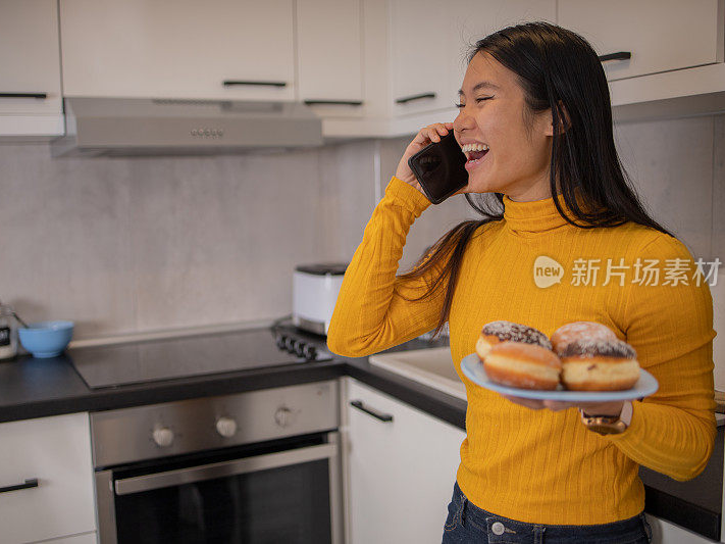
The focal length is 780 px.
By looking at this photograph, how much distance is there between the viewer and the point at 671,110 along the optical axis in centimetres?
149

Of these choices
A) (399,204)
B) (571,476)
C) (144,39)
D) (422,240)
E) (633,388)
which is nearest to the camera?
(633,388)

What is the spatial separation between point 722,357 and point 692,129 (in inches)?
18.5

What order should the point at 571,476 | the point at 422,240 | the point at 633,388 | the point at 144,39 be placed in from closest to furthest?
1. the point at 633,388
2. the point at 571,476
3. the point at 144,39
4. the point at 422,240

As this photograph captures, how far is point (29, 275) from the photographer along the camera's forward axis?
2153 millimetres

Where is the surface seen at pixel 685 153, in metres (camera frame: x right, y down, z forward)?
(0.67, -0.25, 1.63)

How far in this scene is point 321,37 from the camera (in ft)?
6.89

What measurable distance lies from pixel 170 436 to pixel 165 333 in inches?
24.5

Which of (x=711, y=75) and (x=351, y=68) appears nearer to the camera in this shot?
(x=711, y=75)

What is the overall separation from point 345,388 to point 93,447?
0.61 m

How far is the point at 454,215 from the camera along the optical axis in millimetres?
2311

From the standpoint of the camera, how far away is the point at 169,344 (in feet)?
7.29

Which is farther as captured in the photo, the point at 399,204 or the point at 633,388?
the point at 399,204

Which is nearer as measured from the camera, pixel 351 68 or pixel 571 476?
pixel 571 476

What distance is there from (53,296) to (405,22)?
1235 mm

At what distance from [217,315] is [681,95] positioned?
5.10ft

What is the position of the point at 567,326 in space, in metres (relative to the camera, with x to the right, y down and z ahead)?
(0.22, 0.06, 0.83)

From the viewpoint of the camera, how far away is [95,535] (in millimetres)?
1700

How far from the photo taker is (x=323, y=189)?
8.32 ft

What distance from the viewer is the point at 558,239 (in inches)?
39.7

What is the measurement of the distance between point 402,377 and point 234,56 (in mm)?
930

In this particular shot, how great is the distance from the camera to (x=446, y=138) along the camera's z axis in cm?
119

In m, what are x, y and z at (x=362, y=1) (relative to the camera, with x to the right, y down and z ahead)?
(0.00, -0.74, 2.14)
